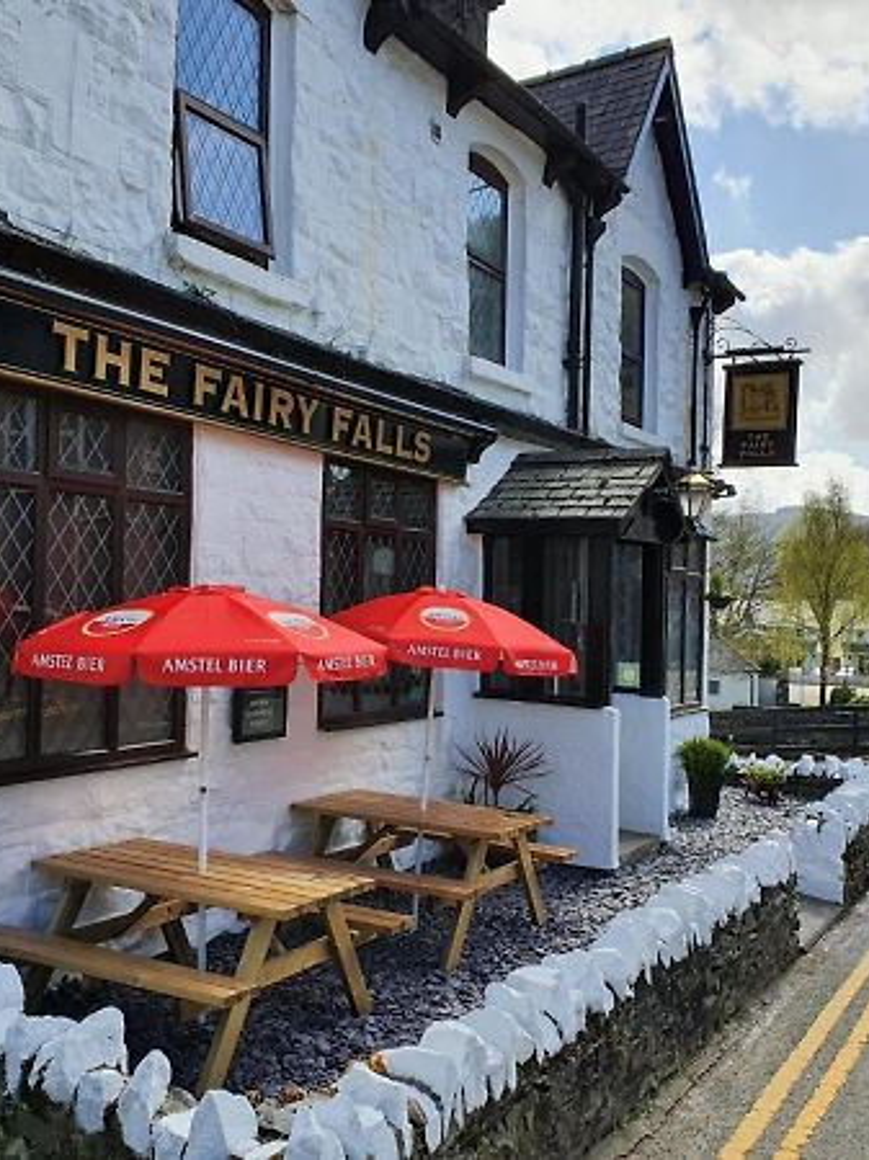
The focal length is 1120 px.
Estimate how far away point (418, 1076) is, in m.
3.819
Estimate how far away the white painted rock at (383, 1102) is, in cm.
355.3
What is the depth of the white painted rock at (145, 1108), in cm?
348.2
